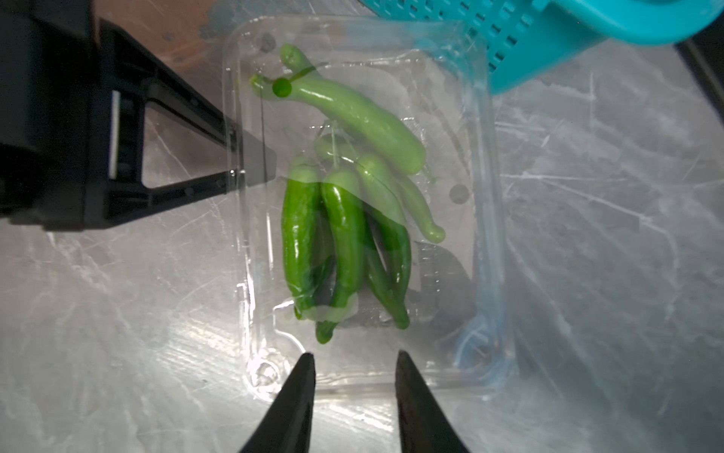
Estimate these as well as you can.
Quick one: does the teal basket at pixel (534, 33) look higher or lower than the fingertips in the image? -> Higher.
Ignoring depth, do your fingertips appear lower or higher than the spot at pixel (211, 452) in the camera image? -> Higher.
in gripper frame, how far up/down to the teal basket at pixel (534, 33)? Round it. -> Up: 0.11 m.
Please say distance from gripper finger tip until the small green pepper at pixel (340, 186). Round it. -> Approximately 0.08 m.
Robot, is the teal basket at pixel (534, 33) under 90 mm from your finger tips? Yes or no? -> No.
